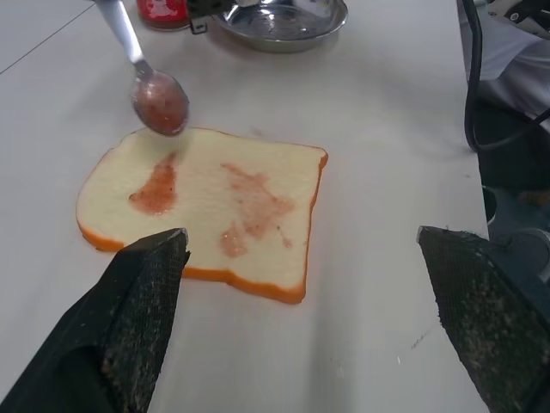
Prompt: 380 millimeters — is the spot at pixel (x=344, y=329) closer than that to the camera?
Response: yes

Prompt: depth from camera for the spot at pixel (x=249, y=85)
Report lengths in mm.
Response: 290 millimeters

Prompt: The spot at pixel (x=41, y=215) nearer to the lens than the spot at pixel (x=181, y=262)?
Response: no

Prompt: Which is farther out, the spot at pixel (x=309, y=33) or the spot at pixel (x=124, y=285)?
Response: the spot at pixel (x=309, y=33)

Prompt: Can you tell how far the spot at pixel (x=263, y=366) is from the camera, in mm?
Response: 159 millimeters

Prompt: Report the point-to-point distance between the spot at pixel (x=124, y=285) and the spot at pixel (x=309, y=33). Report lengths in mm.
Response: 334 millimeters

